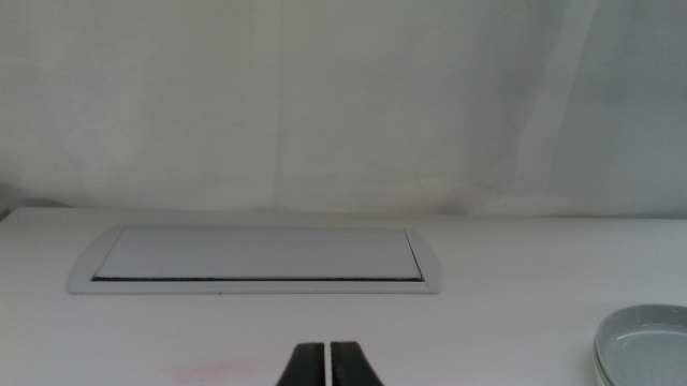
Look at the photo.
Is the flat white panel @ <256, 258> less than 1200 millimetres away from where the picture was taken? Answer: yep
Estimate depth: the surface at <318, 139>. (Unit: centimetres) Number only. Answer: 54.4
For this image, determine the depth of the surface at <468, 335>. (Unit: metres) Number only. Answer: 0.402
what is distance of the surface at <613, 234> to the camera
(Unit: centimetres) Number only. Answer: 57.8
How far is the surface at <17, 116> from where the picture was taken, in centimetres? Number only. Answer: 51.2
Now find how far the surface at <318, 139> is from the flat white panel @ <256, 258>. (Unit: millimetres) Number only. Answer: 151
